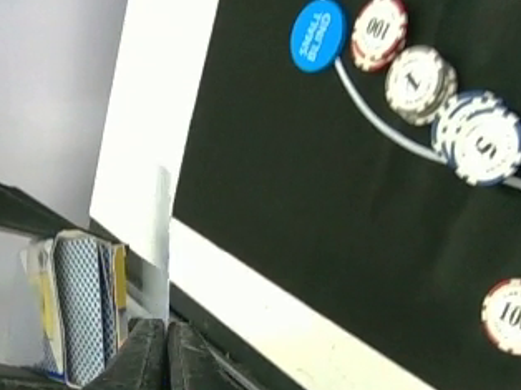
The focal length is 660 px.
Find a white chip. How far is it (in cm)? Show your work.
Position in the image: (520, 317)
Opposite edges: (520, 279), (520, 354)
Size in the image = 354 − 279 = 75 px
True size ≈ 4.0 cm
Distance = focal length × true size / size in the image = 660 × 4.0 / 75 = 35.2 cm
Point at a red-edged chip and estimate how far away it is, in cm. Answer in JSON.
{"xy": [379, 29], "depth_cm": 41.3}
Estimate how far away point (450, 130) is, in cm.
35.5
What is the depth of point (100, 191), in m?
0.75
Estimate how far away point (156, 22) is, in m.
0.65
